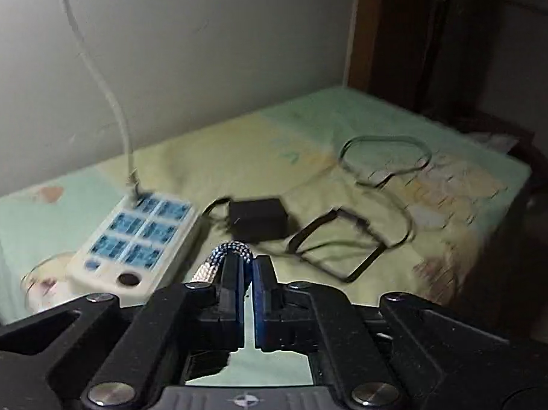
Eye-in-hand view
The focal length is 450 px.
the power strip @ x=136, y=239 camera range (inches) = 18.2
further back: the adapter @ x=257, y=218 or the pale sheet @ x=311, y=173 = pale sheet
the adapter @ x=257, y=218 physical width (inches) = 2.8
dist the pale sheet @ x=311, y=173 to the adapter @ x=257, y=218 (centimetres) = 18.3
